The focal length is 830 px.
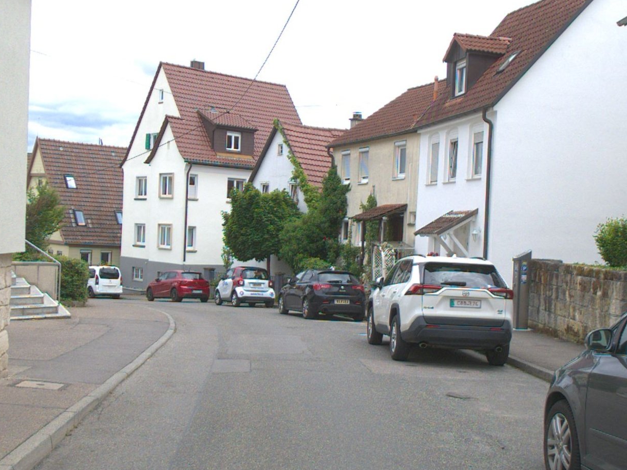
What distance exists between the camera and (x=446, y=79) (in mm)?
34727

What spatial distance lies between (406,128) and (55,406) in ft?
77.4

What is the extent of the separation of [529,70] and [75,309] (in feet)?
45.5

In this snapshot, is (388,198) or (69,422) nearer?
(69,422)

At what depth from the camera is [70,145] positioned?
59836 millimetres

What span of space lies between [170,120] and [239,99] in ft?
22.0

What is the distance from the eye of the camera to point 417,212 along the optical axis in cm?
2939

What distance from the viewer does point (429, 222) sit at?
28330mm

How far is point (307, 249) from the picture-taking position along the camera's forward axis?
34.8 meters

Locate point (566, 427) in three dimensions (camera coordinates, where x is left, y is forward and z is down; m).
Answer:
(-1.79, 5.87, 1.30)

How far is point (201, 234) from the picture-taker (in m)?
48.0

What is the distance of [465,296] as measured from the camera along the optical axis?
12.7m

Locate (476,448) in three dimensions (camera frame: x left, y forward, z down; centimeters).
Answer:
(-136, 688, 169)

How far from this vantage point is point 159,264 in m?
49.0

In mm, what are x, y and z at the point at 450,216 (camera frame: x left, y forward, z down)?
(-4188, 25509, -546)

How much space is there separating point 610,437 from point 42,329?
1239cm

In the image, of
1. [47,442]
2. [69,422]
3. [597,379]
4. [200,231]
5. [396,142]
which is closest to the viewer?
[597,379]

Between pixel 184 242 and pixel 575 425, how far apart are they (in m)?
42.5

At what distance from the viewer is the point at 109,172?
60.7m

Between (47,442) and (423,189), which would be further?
(423,189)

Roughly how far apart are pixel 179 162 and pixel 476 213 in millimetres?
26571

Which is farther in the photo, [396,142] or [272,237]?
[272,237]

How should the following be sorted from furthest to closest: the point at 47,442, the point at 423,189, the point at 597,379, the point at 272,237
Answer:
the point at 272,237, the point at 423,189, the point at 47,442, the point at 597,379
